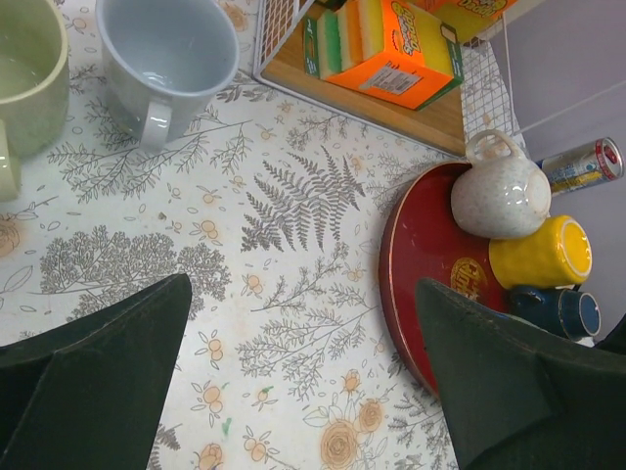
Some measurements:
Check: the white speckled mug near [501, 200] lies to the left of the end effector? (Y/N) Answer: N.
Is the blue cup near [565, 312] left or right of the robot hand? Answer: right
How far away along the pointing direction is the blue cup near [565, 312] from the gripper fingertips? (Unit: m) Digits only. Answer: 0.134
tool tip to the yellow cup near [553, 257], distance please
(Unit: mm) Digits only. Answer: 399
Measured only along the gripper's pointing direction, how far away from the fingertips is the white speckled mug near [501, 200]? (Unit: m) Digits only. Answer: 0.214
